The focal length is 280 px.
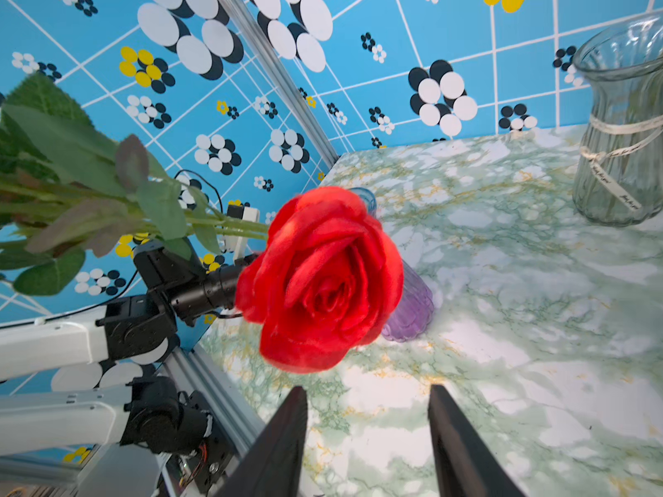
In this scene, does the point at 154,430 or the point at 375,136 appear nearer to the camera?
the point at 154,430

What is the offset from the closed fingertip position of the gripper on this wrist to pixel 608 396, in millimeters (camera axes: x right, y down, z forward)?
(275, 94, 164)

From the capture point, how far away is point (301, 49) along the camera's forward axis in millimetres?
741

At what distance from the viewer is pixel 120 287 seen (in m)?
0.72

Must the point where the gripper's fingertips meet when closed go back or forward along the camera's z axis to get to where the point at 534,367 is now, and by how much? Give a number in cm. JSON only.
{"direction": "forward", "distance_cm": 21.4}

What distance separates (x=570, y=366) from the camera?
0.953ft

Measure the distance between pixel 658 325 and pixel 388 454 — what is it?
33.5 centimetres

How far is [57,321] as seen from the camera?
0.38 meters

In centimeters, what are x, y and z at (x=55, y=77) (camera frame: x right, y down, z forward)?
(-54.4, -31.7, 60.8)

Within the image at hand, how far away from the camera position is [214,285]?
17.11 inches

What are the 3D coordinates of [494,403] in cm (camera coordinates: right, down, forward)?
(19.3, 17.1, 31.2)

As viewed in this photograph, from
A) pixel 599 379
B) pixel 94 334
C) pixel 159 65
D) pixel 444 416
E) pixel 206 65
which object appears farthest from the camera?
pixel 206 65

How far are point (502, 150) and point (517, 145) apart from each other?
0.03 m

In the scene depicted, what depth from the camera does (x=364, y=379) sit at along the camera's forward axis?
41.9 cm

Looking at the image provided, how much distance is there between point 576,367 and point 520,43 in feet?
1.63

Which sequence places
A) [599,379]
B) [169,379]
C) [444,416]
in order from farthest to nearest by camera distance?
[169,379]
[599,379]
[444,416]

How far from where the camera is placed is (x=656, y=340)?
261mm

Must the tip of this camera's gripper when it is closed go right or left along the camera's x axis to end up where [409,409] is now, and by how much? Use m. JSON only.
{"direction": "right", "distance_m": 0.094}

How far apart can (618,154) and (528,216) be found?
15.6 cm

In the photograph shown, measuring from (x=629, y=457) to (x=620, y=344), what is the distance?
0.10 m

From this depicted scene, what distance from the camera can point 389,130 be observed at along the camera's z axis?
2.475 feet

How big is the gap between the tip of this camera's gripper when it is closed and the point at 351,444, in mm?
342

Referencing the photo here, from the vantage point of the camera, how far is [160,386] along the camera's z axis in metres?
0.49

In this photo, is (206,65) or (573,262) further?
(206,65)

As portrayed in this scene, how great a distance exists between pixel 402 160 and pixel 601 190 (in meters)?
0.46

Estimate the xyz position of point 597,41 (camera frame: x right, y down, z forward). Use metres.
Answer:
(0.289, -0.211, 0.267)

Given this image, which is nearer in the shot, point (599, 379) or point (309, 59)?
point (599, 379)
